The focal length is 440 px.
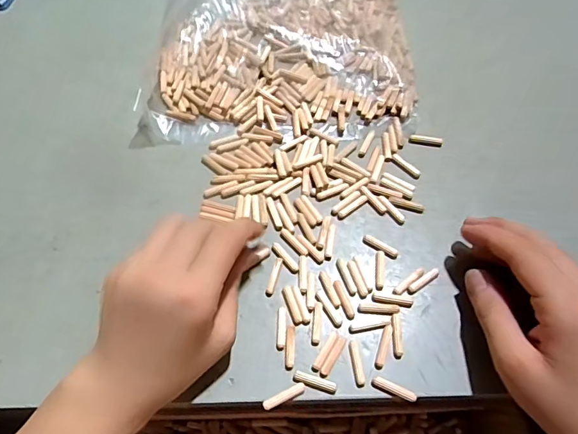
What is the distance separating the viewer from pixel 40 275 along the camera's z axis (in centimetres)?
33.8

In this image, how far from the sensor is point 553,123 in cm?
42.9

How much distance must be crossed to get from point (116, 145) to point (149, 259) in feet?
0.608

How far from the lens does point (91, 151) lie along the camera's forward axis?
40.0 centimetres

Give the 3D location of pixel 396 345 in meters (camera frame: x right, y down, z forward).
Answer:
(0.076, 0.090, 0.308)

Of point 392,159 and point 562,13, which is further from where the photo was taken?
point 562,13

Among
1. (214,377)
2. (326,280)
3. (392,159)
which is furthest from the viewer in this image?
(392,159)

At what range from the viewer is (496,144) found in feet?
1.360

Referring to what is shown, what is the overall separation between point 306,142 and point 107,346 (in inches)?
9.44

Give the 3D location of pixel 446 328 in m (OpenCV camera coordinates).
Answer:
(0.115, 0.081, 0.320)

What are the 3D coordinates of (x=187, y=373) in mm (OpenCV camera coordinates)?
(-62, 96, 267)

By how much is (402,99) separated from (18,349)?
0.383 m

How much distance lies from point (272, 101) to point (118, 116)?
0.149 meters

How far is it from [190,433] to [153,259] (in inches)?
7.73

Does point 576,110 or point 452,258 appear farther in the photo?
point 576,110

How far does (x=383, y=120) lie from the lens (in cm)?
41.6

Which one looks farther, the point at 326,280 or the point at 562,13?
the point at 562,13

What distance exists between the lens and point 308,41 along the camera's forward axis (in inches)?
18.35

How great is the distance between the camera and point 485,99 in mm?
435

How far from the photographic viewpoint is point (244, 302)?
33.0 cm

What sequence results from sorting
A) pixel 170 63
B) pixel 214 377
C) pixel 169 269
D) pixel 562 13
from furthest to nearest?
pixel 562 13 → pixel 170 63 → pixel 214 377 → pixel 169 269

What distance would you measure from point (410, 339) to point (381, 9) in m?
0.356

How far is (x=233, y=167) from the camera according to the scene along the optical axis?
1.269 ft
